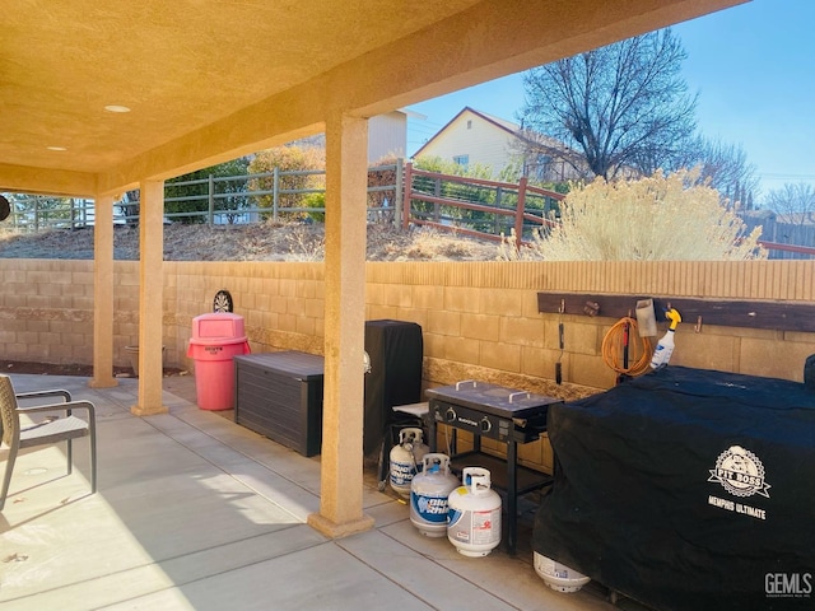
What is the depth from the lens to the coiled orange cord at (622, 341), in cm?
374.2
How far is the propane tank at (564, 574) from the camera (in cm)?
315.2
